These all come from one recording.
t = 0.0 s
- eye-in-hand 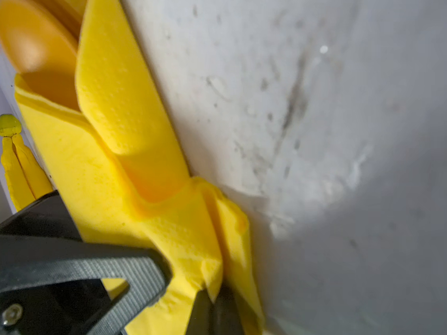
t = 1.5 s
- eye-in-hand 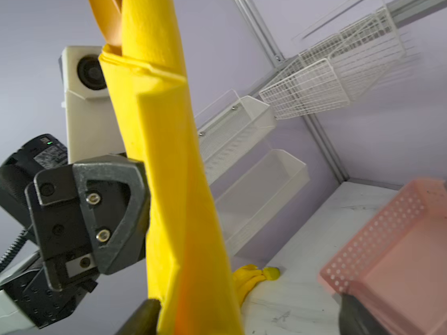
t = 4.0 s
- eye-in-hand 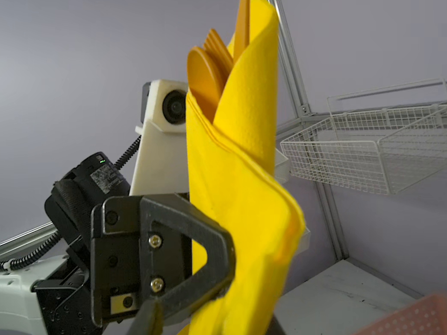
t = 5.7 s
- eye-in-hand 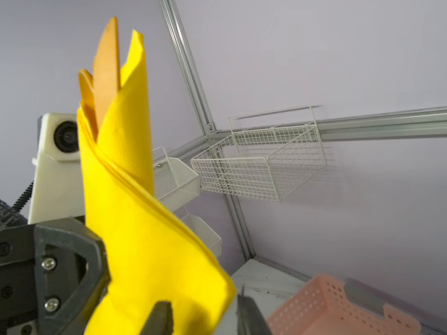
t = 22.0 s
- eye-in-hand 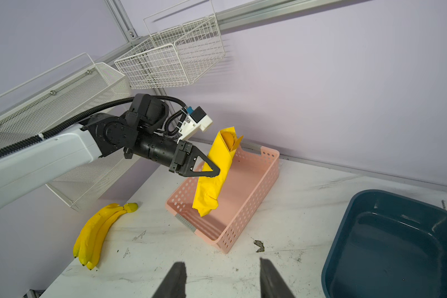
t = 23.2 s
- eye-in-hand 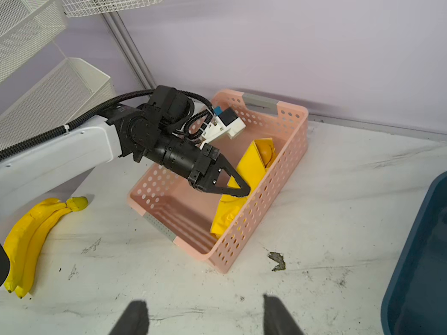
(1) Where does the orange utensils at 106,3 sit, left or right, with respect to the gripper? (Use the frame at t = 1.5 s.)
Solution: Left
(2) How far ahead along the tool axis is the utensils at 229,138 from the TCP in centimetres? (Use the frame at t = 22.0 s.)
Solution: 37.0 centimeters
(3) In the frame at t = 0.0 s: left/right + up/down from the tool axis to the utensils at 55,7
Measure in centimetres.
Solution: 5.0 centimeters left and 8.8 centimeters up
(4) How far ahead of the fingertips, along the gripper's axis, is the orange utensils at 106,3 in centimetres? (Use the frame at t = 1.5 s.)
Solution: 7.9 centimeters
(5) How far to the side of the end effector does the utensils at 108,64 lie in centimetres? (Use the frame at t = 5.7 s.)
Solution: 3.9 centimeters left
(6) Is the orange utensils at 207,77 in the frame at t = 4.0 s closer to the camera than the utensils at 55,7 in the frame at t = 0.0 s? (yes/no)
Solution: No
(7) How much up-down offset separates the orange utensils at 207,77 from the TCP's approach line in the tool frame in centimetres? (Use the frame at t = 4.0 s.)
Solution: 5.4 centimeters up
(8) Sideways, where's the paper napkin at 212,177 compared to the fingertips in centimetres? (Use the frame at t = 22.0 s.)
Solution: 1.2 centimeters left
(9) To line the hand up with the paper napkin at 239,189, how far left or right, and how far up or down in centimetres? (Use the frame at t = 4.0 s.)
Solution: 1.6 centimeters right and 2.8 centimeters up
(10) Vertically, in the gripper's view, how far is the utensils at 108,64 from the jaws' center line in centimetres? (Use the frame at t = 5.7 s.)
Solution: 6.1 centimeters up
